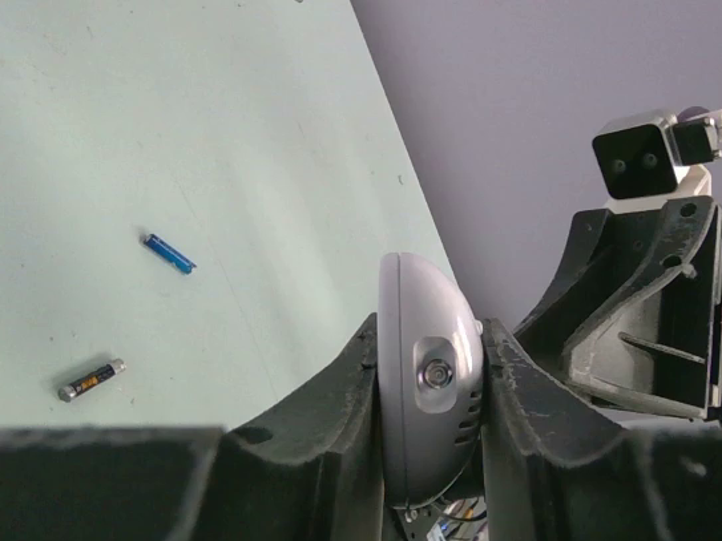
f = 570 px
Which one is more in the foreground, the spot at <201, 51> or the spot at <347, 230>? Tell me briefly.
Closer: the spot at <201, 51>
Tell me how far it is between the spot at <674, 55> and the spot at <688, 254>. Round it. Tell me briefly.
63 centimeters or so.
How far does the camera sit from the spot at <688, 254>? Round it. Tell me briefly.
About 23 centimeters.
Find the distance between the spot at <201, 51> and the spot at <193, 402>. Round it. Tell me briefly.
34 centimeters
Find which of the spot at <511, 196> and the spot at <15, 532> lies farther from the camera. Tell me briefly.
The spot at <511, 196>.
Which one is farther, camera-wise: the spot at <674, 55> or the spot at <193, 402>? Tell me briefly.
It's the spot at <674, 55>.
